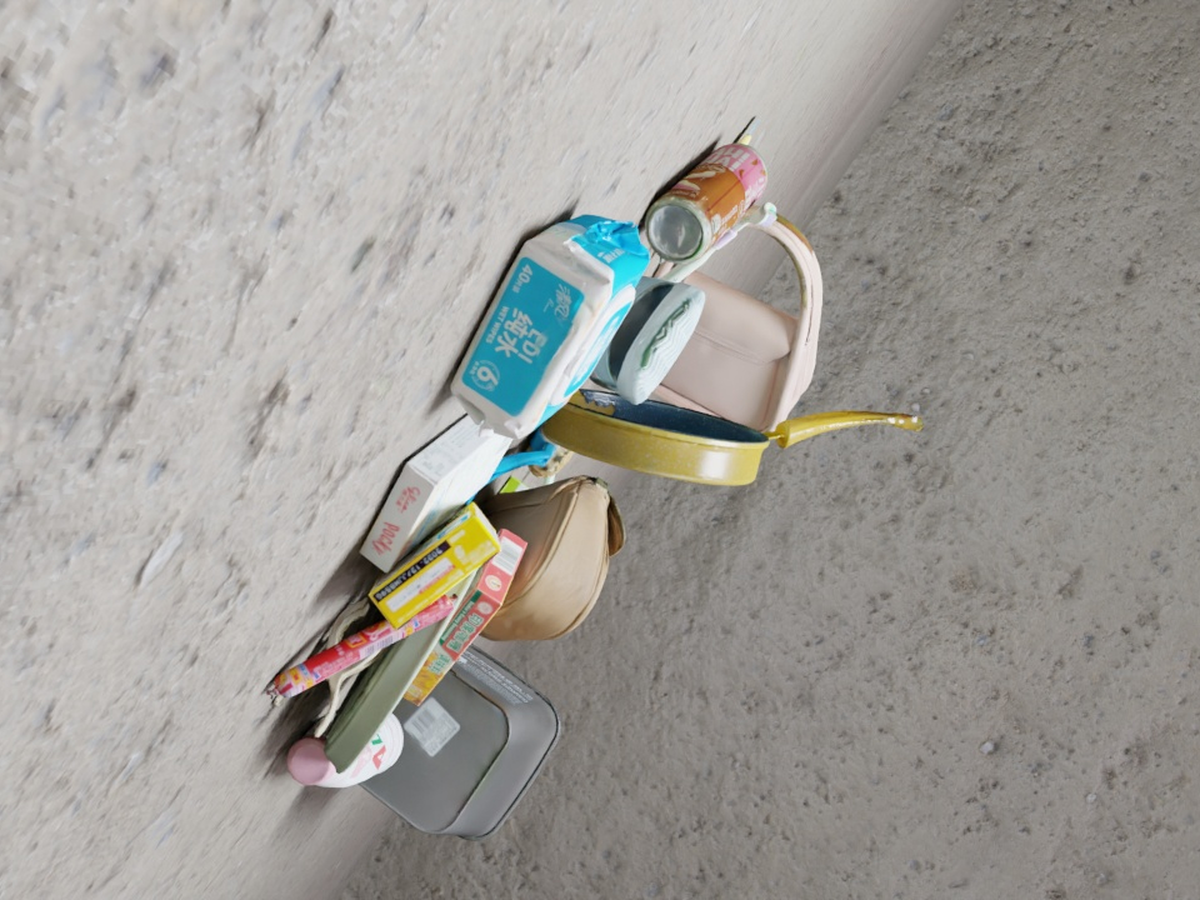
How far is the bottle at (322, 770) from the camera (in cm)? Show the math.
Opposite edges: (287, 771), (404, 739)
Real span across the view ≈ 11.1 cm
Span in the image = sqrt((404 - 287)^2 + (771 - 739)^2) = 121 px
Focal length ≈ 1150 px
Distance = focal length * real span / span in the image = 1150 * 11.1 / 121 = 105.5 cm
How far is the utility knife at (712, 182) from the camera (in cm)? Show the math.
Opposite edges: (653, 252), (762, 160)
Real span across the view ≈ 13.4 cm
Span in the image = sqrt((762 - 653)^2 + (252 - 160)^2) = 143 px
Distance = focal length * real span / span in the image = 1150 * 13.4 / 143 = 107.8 cm
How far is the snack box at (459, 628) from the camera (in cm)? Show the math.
Opposite edges: (518, 536), (418, 705)
Real span across the view ≈ 16.3 cm
Span in the image = sqrt((518 - 418)^2 + (705 - 536)^2) = 196 px
Distance = focal length * real span / span in the image = 1150 * 16.3 / 196 = 95.6 cm
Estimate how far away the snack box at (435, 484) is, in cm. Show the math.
Opposite edges: (361, 555), (499, 434)
Real span across the view ≈ 12.7 cm
Span in the image = sqrt((499 - 361)^2 + (555 - 434)^2) = 184 px
Distance = focal length * real span / span in the image = 1150 * 12.7 / 184 = 79.4 cm
